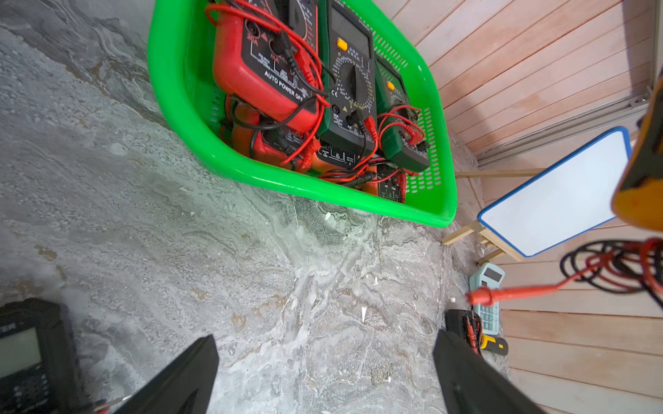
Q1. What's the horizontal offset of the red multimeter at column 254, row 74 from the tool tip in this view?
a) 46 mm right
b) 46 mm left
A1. b

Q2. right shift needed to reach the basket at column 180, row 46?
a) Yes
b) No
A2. b

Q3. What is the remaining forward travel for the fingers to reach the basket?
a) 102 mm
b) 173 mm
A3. a

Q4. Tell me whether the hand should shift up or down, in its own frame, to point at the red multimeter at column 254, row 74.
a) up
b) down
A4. a

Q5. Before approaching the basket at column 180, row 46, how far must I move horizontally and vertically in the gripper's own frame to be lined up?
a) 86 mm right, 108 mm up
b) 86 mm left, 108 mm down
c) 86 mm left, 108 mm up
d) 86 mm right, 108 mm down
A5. c

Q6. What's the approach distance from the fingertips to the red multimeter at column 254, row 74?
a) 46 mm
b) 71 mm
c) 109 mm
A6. c

